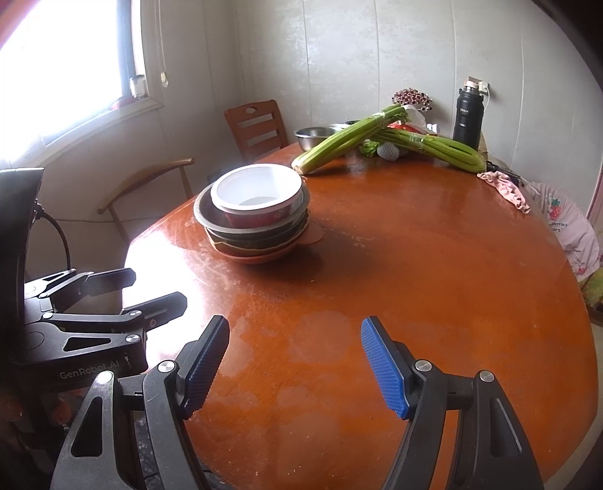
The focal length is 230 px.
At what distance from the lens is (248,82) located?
3.823 feet

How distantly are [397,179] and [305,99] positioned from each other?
39.66 inches

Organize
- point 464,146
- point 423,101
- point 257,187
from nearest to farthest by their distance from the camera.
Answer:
point 257,187, point 464,146, point 423,101

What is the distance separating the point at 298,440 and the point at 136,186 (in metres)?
1.110

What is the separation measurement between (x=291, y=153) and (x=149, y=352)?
24.51 inches

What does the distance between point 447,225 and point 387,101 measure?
99.4cm

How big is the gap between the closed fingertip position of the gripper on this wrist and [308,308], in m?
0.110

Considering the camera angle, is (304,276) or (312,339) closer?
(312,339)

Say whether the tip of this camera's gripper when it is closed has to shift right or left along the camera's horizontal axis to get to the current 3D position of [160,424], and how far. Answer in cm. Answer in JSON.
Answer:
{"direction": "left", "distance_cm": 4.1}

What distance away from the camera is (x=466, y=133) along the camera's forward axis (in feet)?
1.744

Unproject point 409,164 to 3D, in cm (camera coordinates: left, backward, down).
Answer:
(-30.5, -54.7, -25.5)

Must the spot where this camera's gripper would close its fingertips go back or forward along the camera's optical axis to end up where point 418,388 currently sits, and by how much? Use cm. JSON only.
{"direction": "back", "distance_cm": 6.4}

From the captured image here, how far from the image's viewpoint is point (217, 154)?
1263 millimetres

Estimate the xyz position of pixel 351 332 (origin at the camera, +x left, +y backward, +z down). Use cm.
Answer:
(-5.2, -21.2, 7.1)

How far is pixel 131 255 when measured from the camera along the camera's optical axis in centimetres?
33.6

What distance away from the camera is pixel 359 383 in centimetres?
17.3

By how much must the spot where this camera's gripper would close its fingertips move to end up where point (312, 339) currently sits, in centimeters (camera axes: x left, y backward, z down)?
(-1.3, -8.1, 4.0)

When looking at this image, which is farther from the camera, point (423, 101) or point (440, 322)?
point (423, 101)

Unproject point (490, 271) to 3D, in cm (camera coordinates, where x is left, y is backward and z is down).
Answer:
(-27.6, -24.7, 2.0)

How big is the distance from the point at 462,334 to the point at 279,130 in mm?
1425

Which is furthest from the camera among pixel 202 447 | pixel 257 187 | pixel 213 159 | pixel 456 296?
pixel 213 159

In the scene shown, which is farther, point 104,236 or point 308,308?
point 104,236

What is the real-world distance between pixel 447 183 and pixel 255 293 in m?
0.509

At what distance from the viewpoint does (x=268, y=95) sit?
119.1 cm

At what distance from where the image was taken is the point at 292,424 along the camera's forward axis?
0.151 meters

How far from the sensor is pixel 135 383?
6.4 cm

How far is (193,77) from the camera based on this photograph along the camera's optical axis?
875 mm
